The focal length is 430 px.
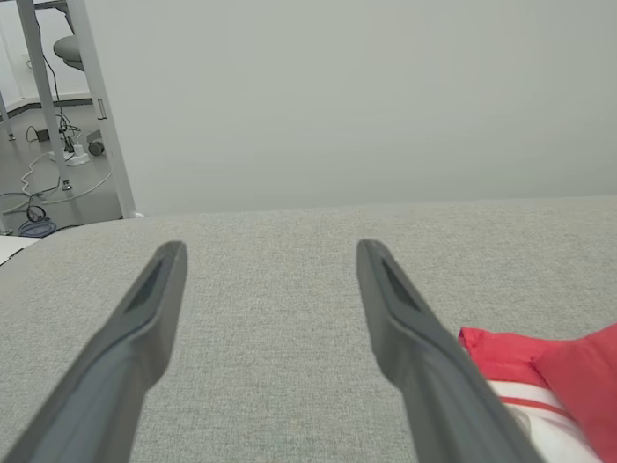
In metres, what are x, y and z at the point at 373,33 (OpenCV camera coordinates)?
(0.092, -0.284, 0.623)

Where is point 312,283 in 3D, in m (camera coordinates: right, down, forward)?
(0.003, 0.043, 0.356)

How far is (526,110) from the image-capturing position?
2.228 feet

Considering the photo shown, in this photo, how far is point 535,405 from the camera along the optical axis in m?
0.24

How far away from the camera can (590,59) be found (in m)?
0.64

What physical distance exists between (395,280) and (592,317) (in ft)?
0.93

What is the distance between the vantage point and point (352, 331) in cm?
30.6

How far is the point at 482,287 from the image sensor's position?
1.129 feet

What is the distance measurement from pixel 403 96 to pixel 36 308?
0.57 metres

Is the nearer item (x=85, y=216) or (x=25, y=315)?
(x=25, y=315)

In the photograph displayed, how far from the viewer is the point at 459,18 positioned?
614 mm

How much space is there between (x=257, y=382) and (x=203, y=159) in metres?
0.53

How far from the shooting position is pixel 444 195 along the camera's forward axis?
2.468ft

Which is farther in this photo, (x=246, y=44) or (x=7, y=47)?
(x=7, y=47)

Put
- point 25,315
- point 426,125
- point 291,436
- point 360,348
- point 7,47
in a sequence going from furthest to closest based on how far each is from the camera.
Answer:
point 7,47 → point 426,125 → point 25,315 → point 360,348 → point 291,436

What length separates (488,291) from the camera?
0.34 metres

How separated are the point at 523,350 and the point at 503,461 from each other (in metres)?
0.23

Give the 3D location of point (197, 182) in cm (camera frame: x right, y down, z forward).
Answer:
(-19.8, -8.8, 74.8)

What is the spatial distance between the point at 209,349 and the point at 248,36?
0.50 meters

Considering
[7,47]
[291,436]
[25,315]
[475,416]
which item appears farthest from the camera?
[7,47]

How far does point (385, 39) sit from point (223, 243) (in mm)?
403

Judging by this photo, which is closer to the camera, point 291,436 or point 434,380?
point 434,380

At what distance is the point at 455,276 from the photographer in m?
0.36
